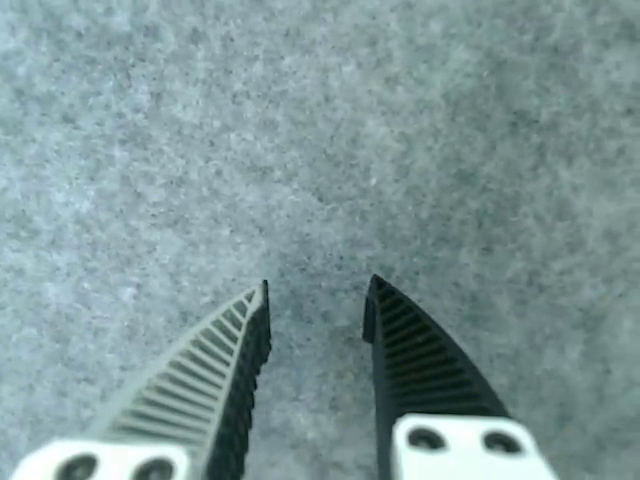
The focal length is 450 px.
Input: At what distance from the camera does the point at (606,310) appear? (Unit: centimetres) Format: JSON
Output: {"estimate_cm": 13.1}
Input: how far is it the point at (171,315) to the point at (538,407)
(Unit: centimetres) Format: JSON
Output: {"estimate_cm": 11.2}
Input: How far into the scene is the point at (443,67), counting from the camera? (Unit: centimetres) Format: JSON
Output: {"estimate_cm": 11.4}
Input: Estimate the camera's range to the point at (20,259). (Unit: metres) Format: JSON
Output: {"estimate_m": 0.120}
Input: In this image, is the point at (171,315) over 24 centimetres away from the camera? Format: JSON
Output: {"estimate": false}
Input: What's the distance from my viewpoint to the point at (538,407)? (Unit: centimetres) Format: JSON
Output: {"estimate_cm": 13.7}
